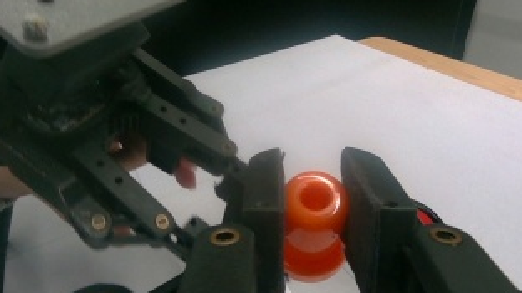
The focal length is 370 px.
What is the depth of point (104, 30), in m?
0.108
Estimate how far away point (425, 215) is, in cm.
25.3
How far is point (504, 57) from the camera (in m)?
1.504
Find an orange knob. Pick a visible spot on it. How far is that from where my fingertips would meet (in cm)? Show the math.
Where the fingertips would meet: pixel (309, 179), depth: about 11.2 cm
Orange knob: pixel (317, 196), depth: about 9.4 cm
Forward = object depth - fingertip depth = 9.4 - 11.2 = -1.8 cm
Right of the fingertips: about 0.1 cm
Down from the fingertips: about 0.3 cm
Total distance = sqrt(forward^2 + right^2 + down^2) = sqrt((-1.8)^2 + 0.1^2 + 0.3^2) = 1.8 cm
